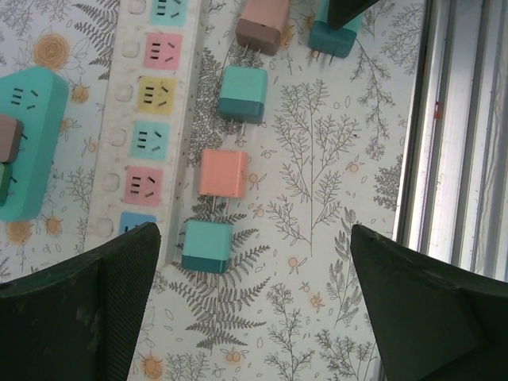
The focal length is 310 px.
Which side of the teal charger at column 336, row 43, left or right in the image, would need padding to protect it from a sideways knock against the teal power strip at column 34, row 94?
Answer: left
Which way could the teal power strip slide in the image and risk hitting the teal charger, left or right?
Answer: right
